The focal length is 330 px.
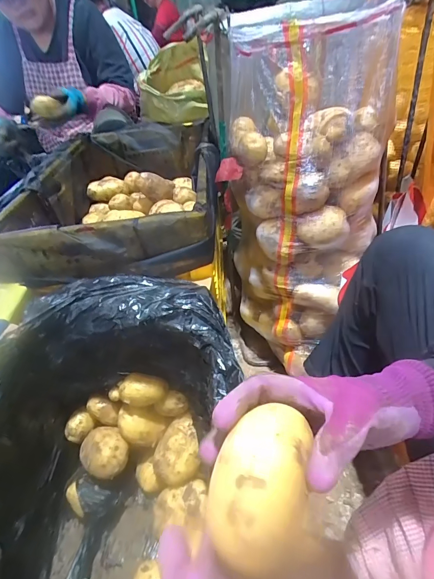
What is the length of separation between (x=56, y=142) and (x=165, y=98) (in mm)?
607

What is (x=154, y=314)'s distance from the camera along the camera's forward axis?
0.474 m

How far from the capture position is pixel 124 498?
0.601 metres

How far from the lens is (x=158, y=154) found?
111.2 cm

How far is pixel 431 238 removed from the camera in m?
0.456

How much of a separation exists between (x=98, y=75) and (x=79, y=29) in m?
0.160

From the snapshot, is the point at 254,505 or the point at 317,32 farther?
the point at 317,32

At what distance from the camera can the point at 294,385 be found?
25.3 centimetres

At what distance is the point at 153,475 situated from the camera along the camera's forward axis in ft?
1.950

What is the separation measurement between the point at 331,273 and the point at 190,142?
2.222ft

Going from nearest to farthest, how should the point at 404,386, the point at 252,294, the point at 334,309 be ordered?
the point at 404,386, the point at 334,309, the point at 252,294

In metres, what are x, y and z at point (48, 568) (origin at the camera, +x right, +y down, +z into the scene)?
(-0.276, 0.456, 0.547)

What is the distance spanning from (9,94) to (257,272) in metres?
1.326

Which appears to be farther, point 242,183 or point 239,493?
point 242,183

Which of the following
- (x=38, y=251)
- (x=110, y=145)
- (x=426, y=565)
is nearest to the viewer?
(x=426, y=565)

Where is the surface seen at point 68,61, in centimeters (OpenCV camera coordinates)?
(-55.9, -85.6, 125.4)

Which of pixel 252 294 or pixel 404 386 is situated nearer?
pixel 404 386

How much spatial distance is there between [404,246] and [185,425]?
452 mm

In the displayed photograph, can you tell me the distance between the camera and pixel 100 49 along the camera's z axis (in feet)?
4.141

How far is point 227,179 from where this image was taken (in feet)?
2.341

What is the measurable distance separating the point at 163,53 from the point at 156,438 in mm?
1296

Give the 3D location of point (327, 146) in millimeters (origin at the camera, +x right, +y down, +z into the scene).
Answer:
(193, -250, 585)

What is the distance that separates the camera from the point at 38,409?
53.7 cm
